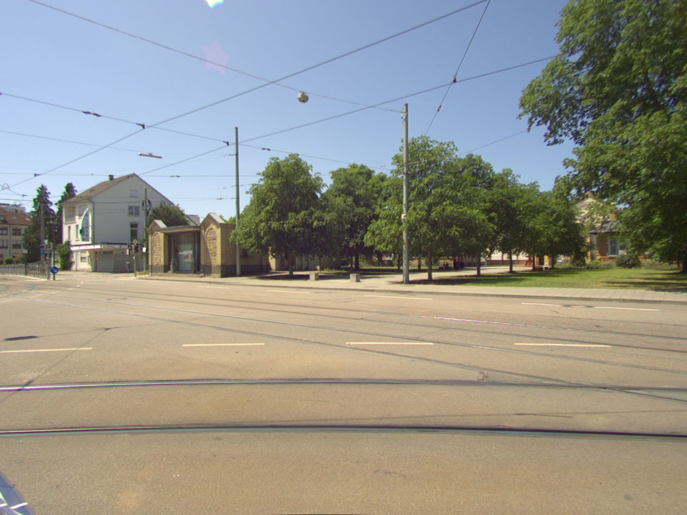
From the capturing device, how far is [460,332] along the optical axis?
9.48 metres

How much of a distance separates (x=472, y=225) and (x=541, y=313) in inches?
515

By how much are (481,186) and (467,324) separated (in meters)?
23.4

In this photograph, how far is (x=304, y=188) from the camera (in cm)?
3214

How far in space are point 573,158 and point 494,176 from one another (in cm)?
1250

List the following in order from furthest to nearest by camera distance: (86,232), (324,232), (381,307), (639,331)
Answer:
1. (86,232)
2. (324,232)
3. (381,307)
4. (639,331)

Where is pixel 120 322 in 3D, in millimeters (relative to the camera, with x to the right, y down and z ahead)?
(-5984, 1687, 11228)

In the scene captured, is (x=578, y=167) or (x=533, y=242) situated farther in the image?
(x=533, y=242)

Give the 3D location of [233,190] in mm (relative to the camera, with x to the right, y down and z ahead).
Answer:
(-9466, -5572, 36344)

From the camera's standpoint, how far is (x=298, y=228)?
32.0 meters

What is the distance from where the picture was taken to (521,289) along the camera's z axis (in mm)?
21771

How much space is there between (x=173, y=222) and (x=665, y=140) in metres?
41.8

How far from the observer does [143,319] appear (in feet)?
38.2

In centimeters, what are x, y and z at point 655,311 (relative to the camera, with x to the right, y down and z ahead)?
(898, 152, 1279)

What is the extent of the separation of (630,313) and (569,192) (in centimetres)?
881

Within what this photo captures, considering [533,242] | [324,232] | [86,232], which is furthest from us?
[86,232]

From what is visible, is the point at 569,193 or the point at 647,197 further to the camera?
the point at 647,197

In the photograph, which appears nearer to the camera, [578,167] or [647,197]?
[578,167]

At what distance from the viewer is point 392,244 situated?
2582 cm

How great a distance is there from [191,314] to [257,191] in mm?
20960

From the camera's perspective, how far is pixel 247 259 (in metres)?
37.9

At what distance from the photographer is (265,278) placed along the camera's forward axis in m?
37.8

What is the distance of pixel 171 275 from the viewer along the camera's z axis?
39842mm
